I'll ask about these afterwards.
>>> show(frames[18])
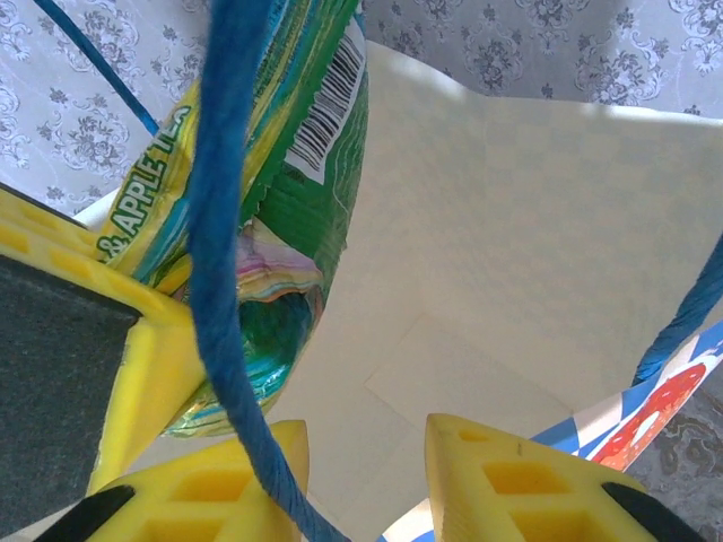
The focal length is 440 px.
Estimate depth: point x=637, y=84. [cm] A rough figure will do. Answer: The distance from the camera to point x=637, y=84 is 34 cm.
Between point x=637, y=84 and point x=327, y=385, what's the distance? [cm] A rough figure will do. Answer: In the real scene, point x=637, y=84 and point x=327, y=385 are separated by 37 cm, point to point.
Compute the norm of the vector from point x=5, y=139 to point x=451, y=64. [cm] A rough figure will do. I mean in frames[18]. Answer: The straight-line distance between point x=5, y=139 and point x=451, y=64 is 42 cm.
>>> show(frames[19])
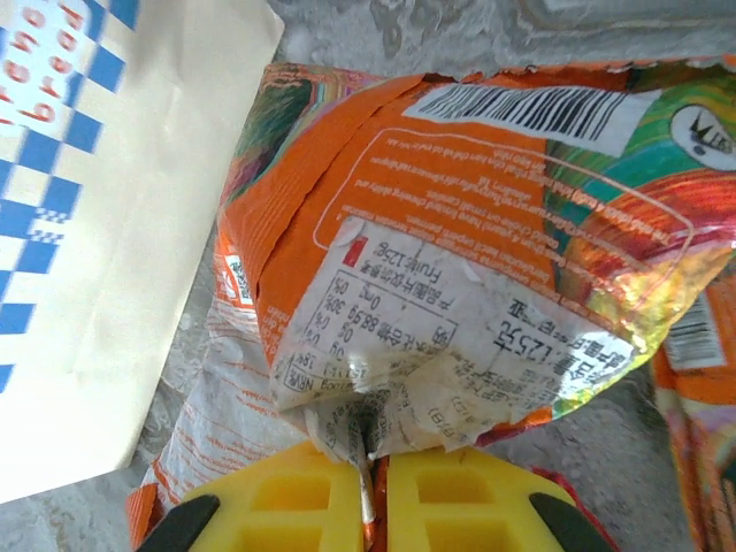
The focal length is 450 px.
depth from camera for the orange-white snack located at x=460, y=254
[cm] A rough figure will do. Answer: The orange-white snack located at x=460, y=254 has a depth from the camera of 7 cm.
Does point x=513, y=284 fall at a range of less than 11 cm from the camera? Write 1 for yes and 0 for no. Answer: 1
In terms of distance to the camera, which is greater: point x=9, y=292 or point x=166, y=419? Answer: From the camera's viewpoint, the farther of point x=9, y=292 and point x=166, y=419 is point x=166, y=419.
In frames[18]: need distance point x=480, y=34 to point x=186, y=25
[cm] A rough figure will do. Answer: Straight-line distance, point x=480, y=34 to point x=186, y=25: 28 cm.
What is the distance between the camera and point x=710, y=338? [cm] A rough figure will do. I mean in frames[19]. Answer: From where the picture was taken, point x=710, y=338 is about 15 cm away.
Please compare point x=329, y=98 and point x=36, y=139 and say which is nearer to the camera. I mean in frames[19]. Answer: Point x=329, y=98 and point x=36, y=139 differ in depth, and the closer of them is point x=329, y=98.
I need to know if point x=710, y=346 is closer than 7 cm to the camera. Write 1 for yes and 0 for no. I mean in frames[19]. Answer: 0
